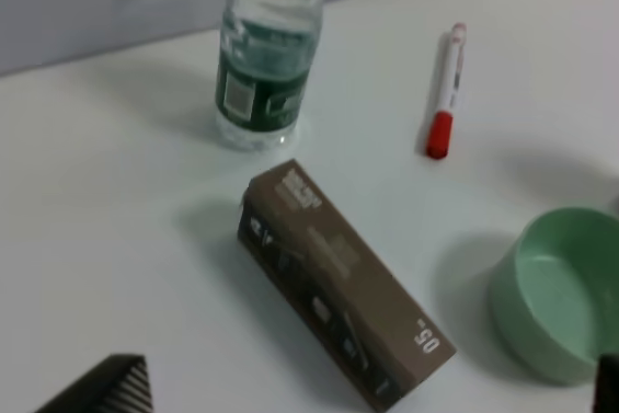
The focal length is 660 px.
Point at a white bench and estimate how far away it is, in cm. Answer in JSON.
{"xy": [103, 234], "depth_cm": 39.7}
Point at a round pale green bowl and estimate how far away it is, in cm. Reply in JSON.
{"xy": [542, 332], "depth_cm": 39.2}
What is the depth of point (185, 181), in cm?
43.2
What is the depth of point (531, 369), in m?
0.422
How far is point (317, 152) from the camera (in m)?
0.476
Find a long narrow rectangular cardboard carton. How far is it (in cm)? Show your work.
Location: (344, 283)
Edge pixels: (250, 182), (418, 384)
Apparent size = √((418 - 250)² + (384 - 182)²) = 263 px
Actual size ≈ 14.8 cm
Distance = focal length · actual size / apparent size = 660 · 14.8 / 263 = 37.1 cm
